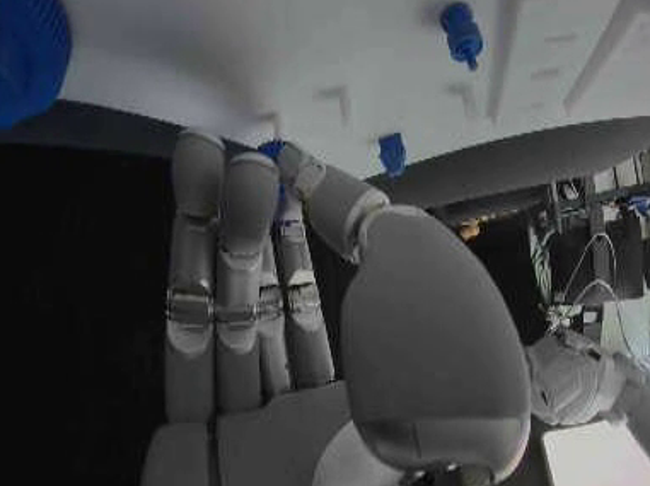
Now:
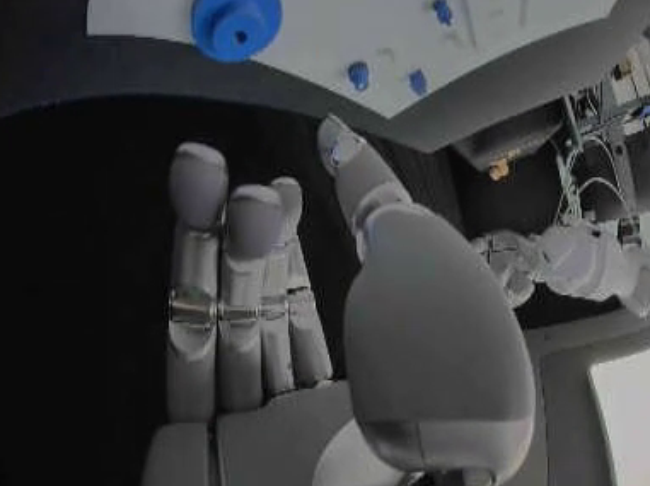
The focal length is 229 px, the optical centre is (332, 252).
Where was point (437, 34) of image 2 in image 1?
[440, 81]
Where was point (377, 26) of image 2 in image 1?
[315, 37]
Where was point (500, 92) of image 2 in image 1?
[497, 172]
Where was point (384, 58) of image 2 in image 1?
[336, 106]
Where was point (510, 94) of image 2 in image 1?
[507, 174]
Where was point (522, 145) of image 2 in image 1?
[498, 212]
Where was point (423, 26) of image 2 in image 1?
[423, 58]
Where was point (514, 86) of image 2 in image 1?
[515, 167]
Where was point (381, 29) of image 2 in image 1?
[324, 47]
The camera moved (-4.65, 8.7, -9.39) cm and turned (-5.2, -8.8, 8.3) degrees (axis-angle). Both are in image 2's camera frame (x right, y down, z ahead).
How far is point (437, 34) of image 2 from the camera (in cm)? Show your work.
Same point in image 1: (440, 81)
Lens distortion: too large to triangulate
Depth: about 18.5 cm
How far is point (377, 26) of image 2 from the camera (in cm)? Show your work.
Same point in image 1: (315, 37)
Lens distortion: too large to triangulate
Depth: about 16.6 cm
